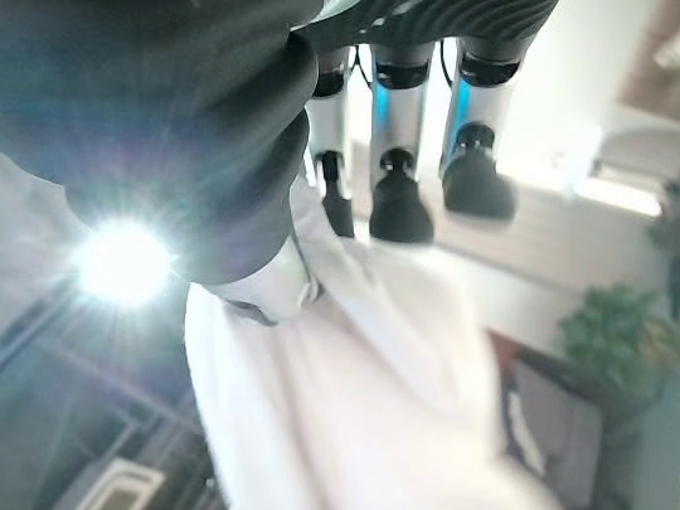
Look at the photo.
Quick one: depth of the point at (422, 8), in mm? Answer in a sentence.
From the viewpoint of this photo, the point at (422, 8) is 92 millimeters away.
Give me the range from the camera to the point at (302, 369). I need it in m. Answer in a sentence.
Looking through the camera, the point at (302, 369) is about 0.115 meters away.
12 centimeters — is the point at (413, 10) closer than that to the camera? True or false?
true
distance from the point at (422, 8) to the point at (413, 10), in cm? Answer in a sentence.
The real-world distance between the point at (422, 8) and the point at (413, 10) is approximately 0.2 centimeters.
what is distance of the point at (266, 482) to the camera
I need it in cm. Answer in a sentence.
From the lens, the point at (266, 482) is about 10.5 centimeters away.
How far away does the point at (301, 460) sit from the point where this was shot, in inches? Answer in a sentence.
From where the picture was taken, the point at (301, 460) is about 4.2 inches away.
